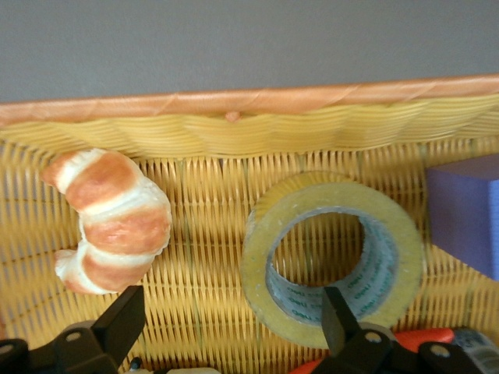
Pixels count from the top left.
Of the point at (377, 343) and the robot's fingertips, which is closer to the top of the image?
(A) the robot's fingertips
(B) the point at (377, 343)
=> A
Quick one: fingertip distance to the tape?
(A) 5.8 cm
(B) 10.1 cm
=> B
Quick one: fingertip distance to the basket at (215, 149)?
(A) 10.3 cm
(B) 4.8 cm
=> A
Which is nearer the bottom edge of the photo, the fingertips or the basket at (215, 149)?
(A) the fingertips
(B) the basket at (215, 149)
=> A
